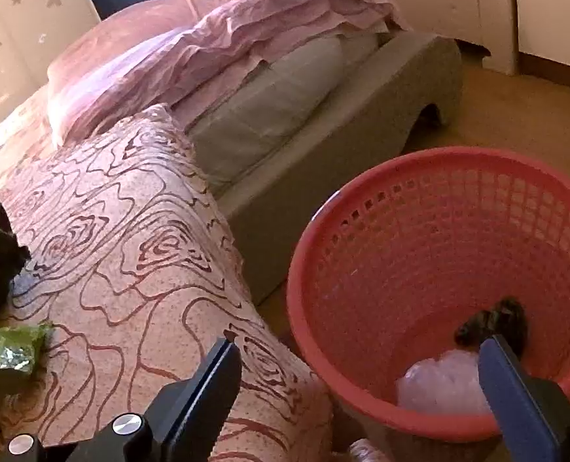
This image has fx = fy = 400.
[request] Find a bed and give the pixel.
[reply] (292, 89)
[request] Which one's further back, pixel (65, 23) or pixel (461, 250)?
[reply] Pixel (65, 23).
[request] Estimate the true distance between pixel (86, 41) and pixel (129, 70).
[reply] 118.5 cm.
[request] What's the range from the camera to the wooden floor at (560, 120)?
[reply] 100.3 cm.
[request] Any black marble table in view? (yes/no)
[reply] No.
